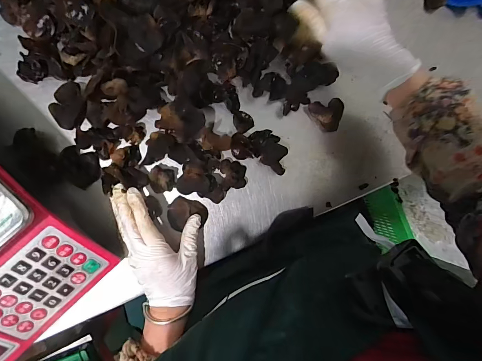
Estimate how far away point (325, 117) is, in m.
0.391
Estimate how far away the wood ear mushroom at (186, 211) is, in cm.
37.8
